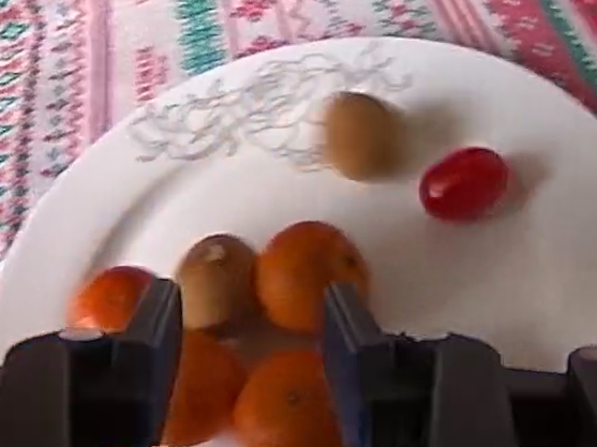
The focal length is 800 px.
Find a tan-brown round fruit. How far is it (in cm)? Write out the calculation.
Location: (214, 273)
Edges: (209, 236), (225, 325)
Apparent size = √((225 − 209)² + (325 − 236)²) = 90 px
Actual size ≈ 2.6 cm
Distance = focal length × actual size ÷ apparent size = 800 × 2.6 ÷ 90 = 23.1 cm
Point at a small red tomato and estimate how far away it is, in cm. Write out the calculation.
Location: (465, 187)
Edges: (420, 184), (508, 184)
Apparent size = 508 − 420 = 88 px
Actual size ≈ 2.7 cm
Distance = focal length × actual size ÷ apparent size = 800 × 2.7 ÷ 88 = 24.5 cm
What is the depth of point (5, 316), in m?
0.25
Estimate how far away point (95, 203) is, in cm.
28.5
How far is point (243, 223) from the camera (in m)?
0.27
